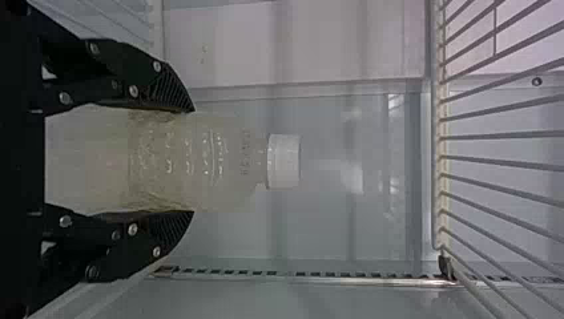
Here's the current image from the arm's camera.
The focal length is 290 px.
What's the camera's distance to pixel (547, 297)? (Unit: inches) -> ~5.9 in.
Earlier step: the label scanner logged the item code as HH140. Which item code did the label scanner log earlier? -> The label scanner logged the item code HH140.
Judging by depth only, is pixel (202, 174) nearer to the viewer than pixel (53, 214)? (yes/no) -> No.
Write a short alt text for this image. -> A black robotic gripper holds a clear plastic bottle with a white cap beside a white wire rack.
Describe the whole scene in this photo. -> A black two-fingered gripper reaches in from the left around a translucent bottle with a white cap. The surroundings are pale and look like the inside of a fridge or display cabinet, with a white wire rack on the right. A slotted metal strip runs along the lower part of the view.
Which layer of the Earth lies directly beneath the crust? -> The mantle
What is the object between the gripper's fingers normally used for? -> It is normally used for holding liquid, such as a drink.
